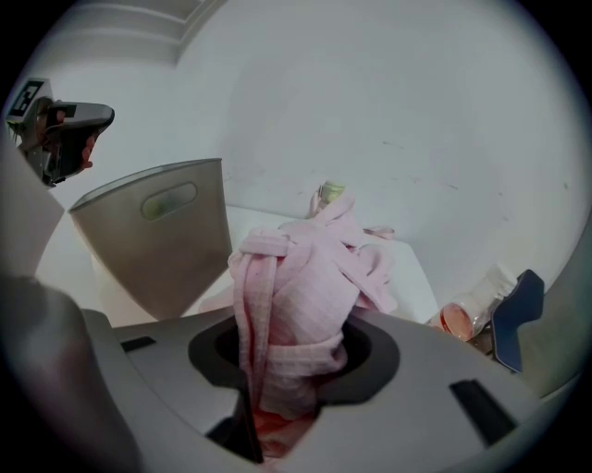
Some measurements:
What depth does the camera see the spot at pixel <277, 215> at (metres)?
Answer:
0.558 m
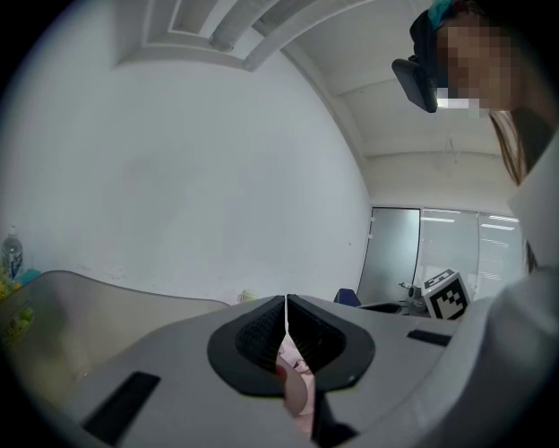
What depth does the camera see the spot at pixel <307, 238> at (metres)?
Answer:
0.929 m
